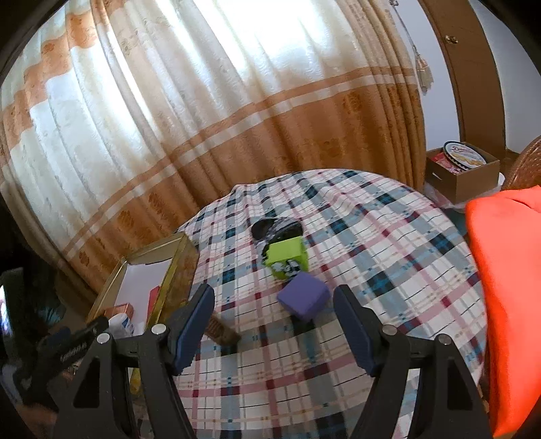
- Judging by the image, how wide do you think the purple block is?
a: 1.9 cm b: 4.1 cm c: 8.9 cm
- b
